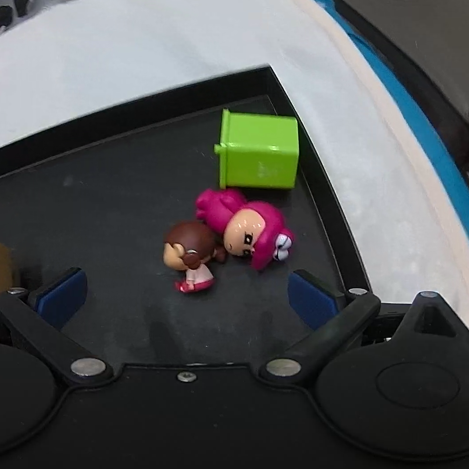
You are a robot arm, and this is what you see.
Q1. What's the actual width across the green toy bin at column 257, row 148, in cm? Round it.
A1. around 5 cm

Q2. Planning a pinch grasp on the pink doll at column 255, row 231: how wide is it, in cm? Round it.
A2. around 3 cm

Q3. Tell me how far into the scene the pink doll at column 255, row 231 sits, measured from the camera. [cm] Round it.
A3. around 19 cm

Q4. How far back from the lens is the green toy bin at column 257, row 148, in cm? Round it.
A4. around 19 cm

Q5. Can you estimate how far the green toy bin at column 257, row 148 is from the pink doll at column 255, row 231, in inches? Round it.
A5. around 2 in

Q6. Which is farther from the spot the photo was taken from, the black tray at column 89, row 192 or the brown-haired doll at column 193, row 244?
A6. the black tray

